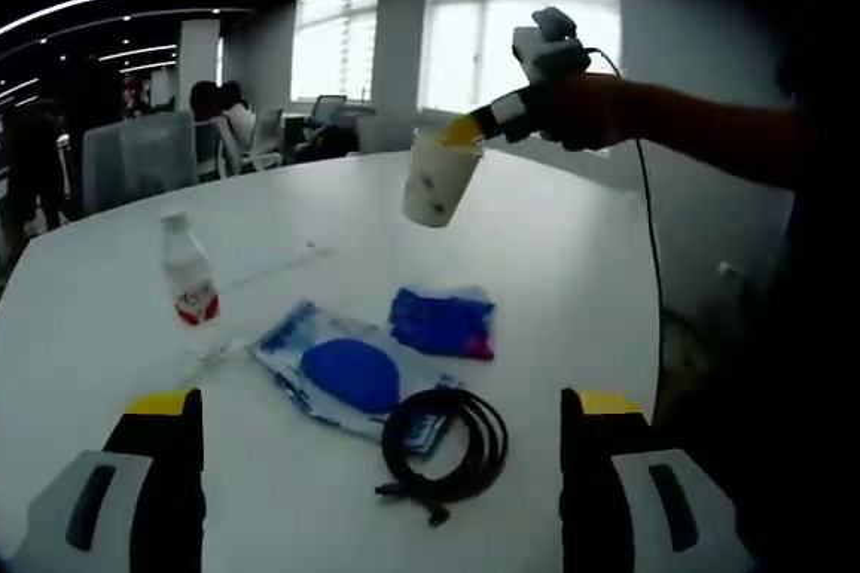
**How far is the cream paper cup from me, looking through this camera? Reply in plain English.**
Close to 11.1 inches.

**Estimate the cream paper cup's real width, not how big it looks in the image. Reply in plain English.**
Around 2.3 inches across.

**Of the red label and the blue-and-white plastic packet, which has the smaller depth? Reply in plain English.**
The red label, by the look of it.

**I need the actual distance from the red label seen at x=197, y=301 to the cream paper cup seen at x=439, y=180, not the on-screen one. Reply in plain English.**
10.1 inches or so.

